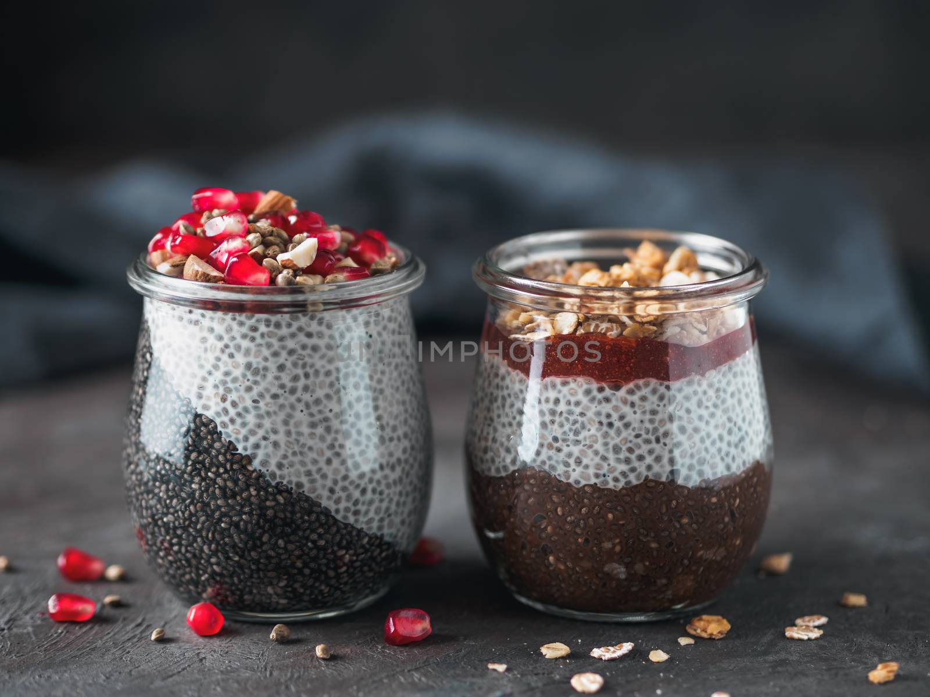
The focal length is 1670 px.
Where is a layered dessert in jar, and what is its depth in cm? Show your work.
Location: (275, 408)
Edge pixels: (260, 193), (290, 616)
Apparent span = √((290 - 260)² + (616 - 193)²) = 424 px
Real span ≈ 9.8 cm
Distance = focal length · real span / apparent span = 1670 · 9.8 / 424 = 38.6 cm
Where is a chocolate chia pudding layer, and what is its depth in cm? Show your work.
Location: (619, 537)
Edge pixels: (480, 537), (756, 537)
Apparent span = 756 - 480 = 276 px
Real span ≈ 6.5 cm
Distance = focal length · real span / apparent span = 1670 · 6.5 / 276 = 39.3 cm
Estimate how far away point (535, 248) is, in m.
0.430
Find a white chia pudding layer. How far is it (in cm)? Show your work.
Location: (619, 424)
Edge pixels: (469, 427), (767, 424)
Apparent span = √((767 - 469)² + (427 - 424)²) = 298 px
Real span ≈ 6.9 cm
Distance = focal length · real span / apparent span = 1670 · 6.9 / 298 = 38.7 cm
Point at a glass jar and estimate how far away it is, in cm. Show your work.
Location: (619, 430)
Edge pixels: (616, 230), (619, 620)
Apparent span = √((619 - 616)² + (620 - 230)²) = 390 px
Real span ≈ 9.1 cm
Distance = focal length · real span / apparent span = 1670 · 9.1 / 390 = 39.0 cm
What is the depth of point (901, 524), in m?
0.467
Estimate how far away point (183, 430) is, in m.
0.383
